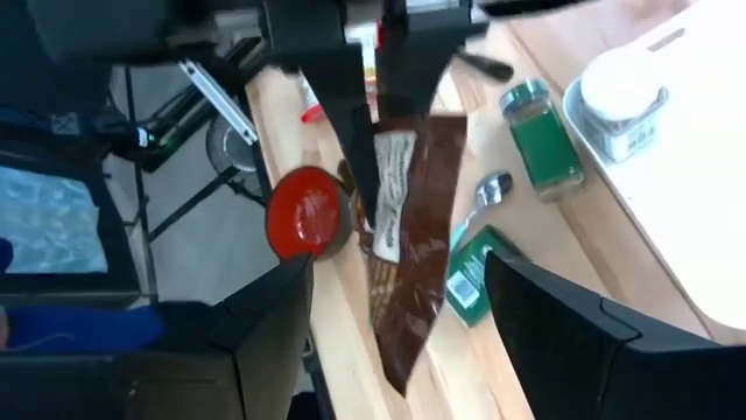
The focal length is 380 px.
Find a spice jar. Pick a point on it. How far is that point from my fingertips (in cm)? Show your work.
Where the fingertips would meet: pixel (407, 272), depth ~ 10.9 cm
Spice jar: pixel (537, 128), depth ~ 33.3 cm
Forward = object depth - fingertip depth = 33.3 - 10.9 = 22.4 cm
Right of the fingertips ~ 13.7 cm
Down from the fingertips ~ -8.8 cm
Straight-line distance = sqrt(forward**2 + right**2 + down**2) = sqrt(22.4**2 + 13.7**2 + (-8.8)**2) = 27.7 cm
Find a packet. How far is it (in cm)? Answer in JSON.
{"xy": [417, 141], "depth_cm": 12.7}
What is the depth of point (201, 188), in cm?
207.6
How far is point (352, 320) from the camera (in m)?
0.447
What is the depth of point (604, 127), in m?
0.274
